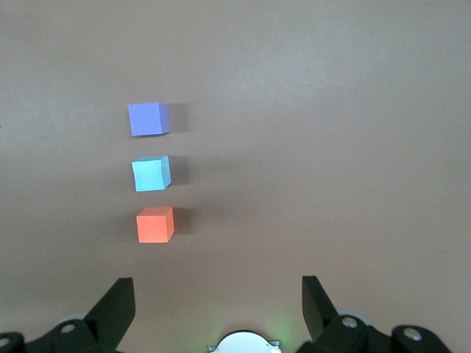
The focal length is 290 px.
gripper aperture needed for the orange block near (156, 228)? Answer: Approximately 7.5 cm.
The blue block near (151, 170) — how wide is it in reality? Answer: Approximately 7.3 cm.
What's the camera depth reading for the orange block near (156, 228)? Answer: Approximately 60.0 cm.
